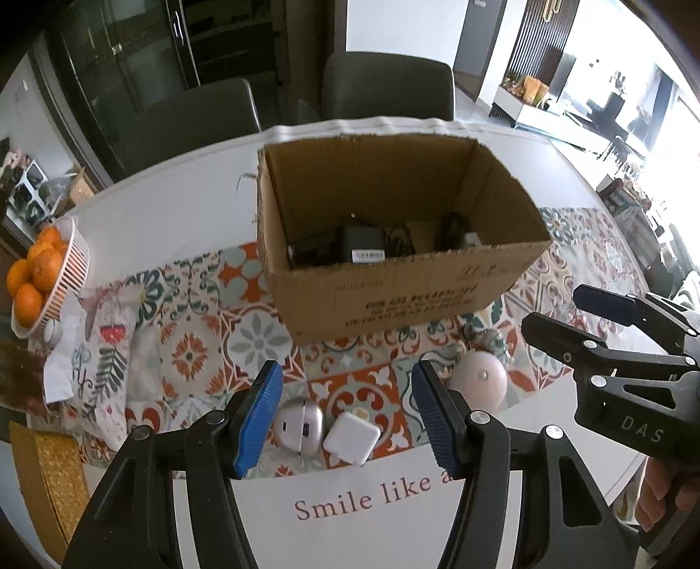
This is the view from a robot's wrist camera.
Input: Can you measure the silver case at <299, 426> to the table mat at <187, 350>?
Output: 16.9cm
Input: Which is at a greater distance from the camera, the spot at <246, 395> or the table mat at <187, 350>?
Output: the table mat at <187, 350>
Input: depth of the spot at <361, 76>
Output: 53.2cm
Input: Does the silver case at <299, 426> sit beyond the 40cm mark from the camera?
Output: no
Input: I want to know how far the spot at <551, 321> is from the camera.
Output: 10.8cm
